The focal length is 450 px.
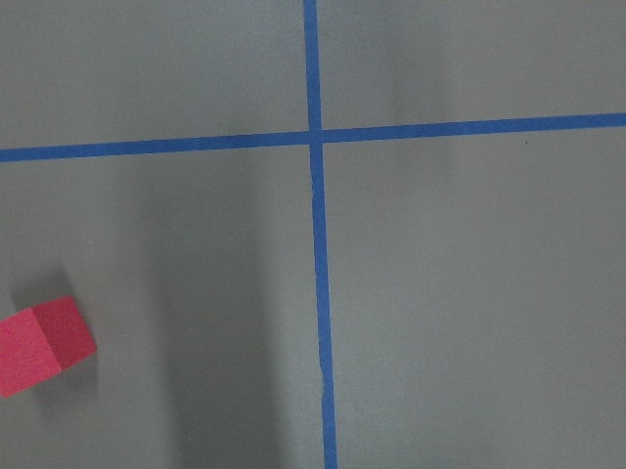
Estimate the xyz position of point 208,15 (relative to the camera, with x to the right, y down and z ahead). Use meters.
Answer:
(-0.080, -0.168, 0.347)

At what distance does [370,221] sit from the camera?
352 mm

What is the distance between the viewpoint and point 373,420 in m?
0.361

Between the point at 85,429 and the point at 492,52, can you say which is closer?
the point at 492,52

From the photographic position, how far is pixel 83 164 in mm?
357

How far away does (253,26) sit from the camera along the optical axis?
346 millimetres

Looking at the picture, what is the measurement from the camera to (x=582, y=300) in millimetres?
350

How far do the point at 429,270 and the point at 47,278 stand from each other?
306 millimetres

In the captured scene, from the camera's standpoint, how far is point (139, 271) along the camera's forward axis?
0.361 meters

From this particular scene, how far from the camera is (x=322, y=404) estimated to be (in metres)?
0.361

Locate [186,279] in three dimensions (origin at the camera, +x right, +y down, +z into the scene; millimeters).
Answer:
(-101, 38, 360)

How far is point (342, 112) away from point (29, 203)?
260 mm

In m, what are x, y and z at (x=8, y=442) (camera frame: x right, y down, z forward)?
(-0.253, 0.174, 0.372)

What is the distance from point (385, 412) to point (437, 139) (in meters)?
0.220

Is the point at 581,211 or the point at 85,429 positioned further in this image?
the point at 85,429

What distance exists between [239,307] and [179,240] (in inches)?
2.79

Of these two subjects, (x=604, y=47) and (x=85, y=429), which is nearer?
(x=604, y=47)

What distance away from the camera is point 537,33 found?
33.9 centimetres

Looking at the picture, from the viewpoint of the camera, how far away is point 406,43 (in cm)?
34.3

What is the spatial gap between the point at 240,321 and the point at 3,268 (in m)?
0.197

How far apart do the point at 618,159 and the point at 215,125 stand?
31.0 centimetres
